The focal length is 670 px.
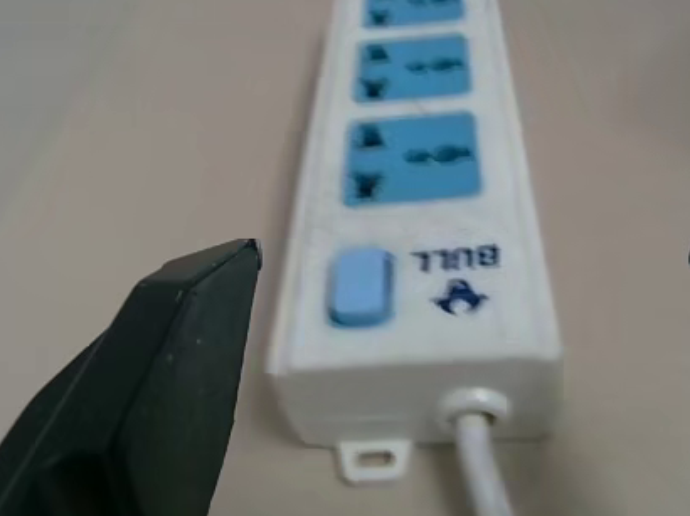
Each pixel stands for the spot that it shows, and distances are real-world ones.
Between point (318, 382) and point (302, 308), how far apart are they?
0.61 inches

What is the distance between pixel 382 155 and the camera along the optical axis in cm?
16.4

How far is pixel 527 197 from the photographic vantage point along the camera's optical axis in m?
0.147

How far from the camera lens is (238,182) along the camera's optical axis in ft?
0.722

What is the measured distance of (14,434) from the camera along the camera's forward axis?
6.6 centimetres

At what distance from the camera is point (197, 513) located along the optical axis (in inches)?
3.10

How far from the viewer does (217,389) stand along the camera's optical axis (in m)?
0.086

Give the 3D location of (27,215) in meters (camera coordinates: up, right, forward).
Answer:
(0.014, -0.105, 0.231)

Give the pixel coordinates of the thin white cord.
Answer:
(487, 515)

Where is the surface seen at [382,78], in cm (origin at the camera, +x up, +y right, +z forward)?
(5.1, 1.1, 18.5)

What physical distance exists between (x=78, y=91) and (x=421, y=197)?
0.185 m

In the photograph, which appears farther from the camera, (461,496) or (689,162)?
(689,162)

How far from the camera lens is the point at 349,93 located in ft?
0.604

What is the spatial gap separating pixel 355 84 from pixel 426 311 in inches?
3.21

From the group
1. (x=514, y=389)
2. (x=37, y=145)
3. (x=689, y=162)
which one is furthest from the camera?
(x=37, y=145)

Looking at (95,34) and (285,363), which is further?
(95,34)

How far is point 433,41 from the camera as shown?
0.630 ft

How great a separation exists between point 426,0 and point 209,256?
147 mm
